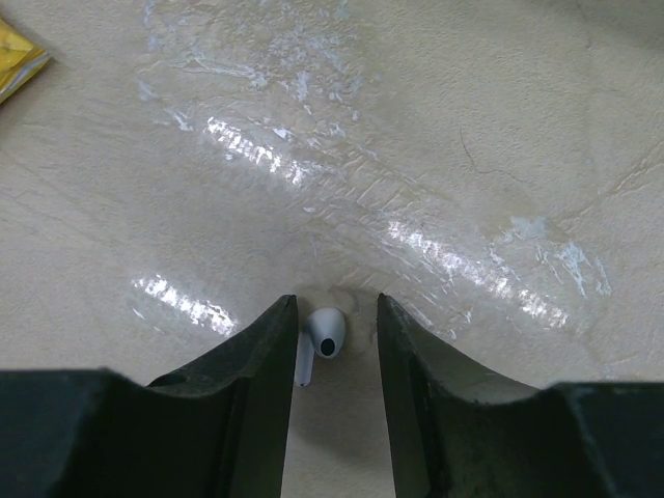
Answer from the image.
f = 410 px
The yellow crisp bag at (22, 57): still ahead of the fingertips after they advance 3 cm in the direction they face? Reply YES or NO.
YES

Need depth of the white earbud from the camera. (in centimetres) No need to be exact.
approximately 14 cm

Give the horizontal offset in the image from the fingertips to the yellow crisp bag. (in centimetres) No need to be exact.
left: 11 cm

